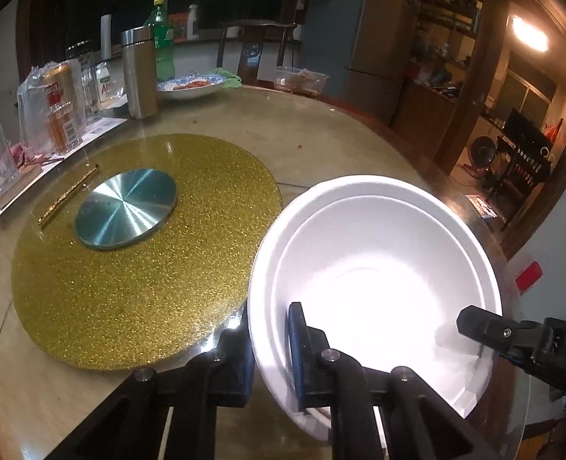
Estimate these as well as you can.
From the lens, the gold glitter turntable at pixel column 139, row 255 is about 6.9 in away.
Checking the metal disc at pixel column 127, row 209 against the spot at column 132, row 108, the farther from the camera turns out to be the spot at column 132, row 108.
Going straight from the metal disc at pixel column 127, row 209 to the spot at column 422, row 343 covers 10.8 in.
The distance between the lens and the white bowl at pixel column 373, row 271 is 6.1 in.
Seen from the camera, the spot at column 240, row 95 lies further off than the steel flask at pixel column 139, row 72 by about 9.2 in.
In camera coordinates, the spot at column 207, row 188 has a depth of 9.6 in.
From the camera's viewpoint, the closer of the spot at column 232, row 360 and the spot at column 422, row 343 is the spot at column 232, row 360.
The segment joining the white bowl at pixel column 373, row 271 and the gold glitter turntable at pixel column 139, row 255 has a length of 7.2 in.
